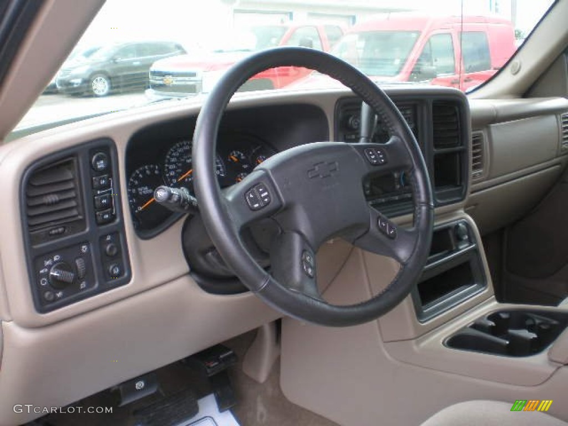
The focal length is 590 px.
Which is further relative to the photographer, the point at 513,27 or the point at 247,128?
the point at 513,27

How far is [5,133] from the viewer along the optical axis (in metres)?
1.30

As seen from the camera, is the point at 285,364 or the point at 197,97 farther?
the point at 285,364

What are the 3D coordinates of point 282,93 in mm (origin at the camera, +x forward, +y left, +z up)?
(1561, 5, 315)

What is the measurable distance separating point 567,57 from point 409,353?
203 centimetres

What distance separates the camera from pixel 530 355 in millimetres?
1601

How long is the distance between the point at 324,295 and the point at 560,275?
5.22 ft

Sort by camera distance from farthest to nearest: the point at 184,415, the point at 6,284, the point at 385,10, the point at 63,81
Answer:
the point at 385,10 > the point at 184,415 > the point at 63,81 > the point at 6,284

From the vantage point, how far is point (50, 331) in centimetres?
123

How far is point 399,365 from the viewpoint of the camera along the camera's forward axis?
70.6 inches

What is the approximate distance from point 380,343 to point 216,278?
612 mm

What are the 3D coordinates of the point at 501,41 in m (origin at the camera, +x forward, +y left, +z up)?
(3.02, -1.11, 0.87)

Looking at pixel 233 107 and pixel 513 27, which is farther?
pixel 513 27

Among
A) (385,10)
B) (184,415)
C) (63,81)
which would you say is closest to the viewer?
(63,81)

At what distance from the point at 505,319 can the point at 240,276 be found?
1.21 m

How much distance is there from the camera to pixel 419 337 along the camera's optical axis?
180cm

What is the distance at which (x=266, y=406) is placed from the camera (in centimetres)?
209

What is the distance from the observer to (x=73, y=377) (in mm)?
1378

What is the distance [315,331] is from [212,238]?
103cm

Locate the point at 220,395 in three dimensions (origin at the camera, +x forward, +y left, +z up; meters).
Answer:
(1.97, 0.21, -0.61)

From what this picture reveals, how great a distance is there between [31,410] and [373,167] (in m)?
0.96

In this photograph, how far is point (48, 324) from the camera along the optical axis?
4.01 ft

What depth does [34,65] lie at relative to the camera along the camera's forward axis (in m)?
1.11
